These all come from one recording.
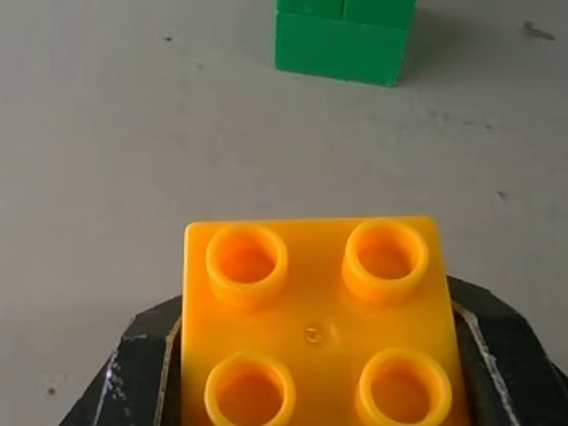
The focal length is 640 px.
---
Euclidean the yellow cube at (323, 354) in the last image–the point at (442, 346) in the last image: 0.015 m
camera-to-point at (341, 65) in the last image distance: 0.165 m
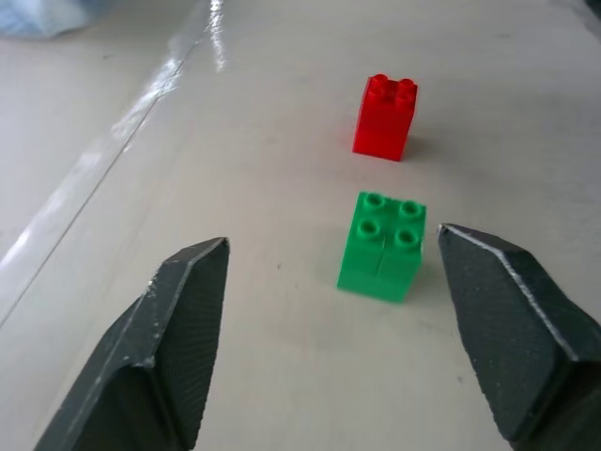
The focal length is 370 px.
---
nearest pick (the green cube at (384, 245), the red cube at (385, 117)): the green cube
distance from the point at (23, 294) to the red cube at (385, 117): 0.215 m
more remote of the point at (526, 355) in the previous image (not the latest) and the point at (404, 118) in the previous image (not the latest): the point at (404, 118) in the previous image (not the latest)
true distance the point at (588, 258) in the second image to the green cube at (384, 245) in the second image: 0.123 m
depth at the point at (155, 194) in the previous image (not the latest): 0.153 m
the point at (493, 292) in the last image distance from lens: 0.076 m
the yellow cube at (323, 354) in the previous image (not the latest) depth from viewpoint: 0.075 m
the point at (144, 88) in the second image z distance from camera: 0.292 m
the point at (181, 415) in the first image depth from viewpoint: 0.072 m
